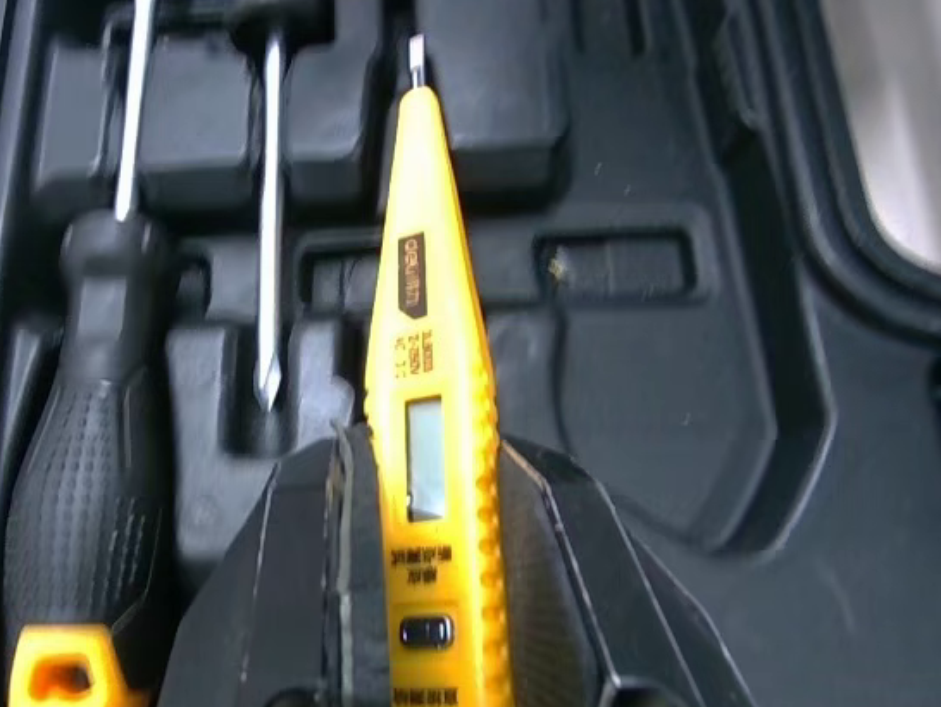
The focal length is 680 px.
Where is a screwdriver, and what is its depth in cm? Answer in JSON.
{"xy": [87, 514], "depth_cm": 11.6}
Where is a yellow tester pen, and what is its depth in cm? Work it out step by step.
Pixel: (431, 380)
Endpoints: (369, 436), (496, 428)
Size in the image = √((496 − 369)² + (436 − 428)²) = 127 px
Physical size ≈ 1.9 cm
Distance from the camera = focal length × physical size ÷ size in the image = 680 × 1.9 ÷ 127 = 10.2 cm
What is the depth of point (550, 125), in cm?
13.2
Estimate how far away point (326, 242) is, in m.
0.136
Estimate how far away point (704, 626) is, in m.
0.062
